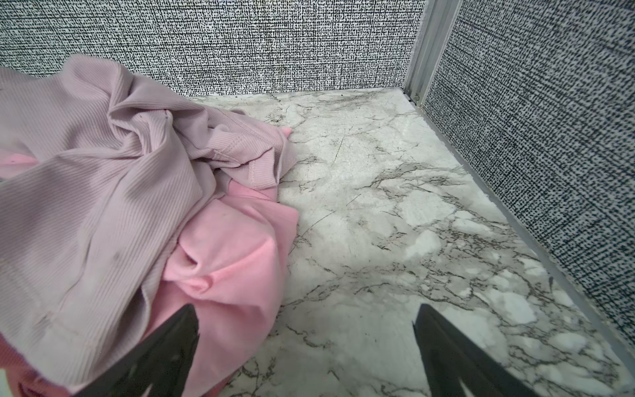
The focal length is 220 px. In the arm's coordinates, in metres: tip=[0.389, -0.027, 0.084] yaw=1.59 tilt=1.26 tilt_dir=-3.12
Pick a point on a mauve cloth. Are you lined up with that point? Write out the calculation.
Mauve cloth: at (129, 148)
Going straight down, the gripper lands at: (306, 357)
Error right in the picture ~ -0.116 m
Error up in the picture ~ 0.092 m
Picture right, in the arm's axes = (cos(yaw), sin(yaw)) = (cos(1.59), sin(1.59)) = (-0.019, 1.000)
Picture up, in the arm's axes = (-sin(yaw), cos(yaw)) = (-1.000, -0.019)
Move = error right * picture right + error up * picture up = -0.116 * (-0.019, 1.000) + 0.092 * (-1.000, -0.019) = (-0.090, -0.118) m
New position = tip + move = (0.389, -0.027) + (-0.090, -0.118) = (0.299, -0.145) m
Distance to move = sqrt((-0.090)**2 + (-0.118)**2) = 0.148 m
Lined up (within 0.02 m)? 0.148 >= 0.02, so no
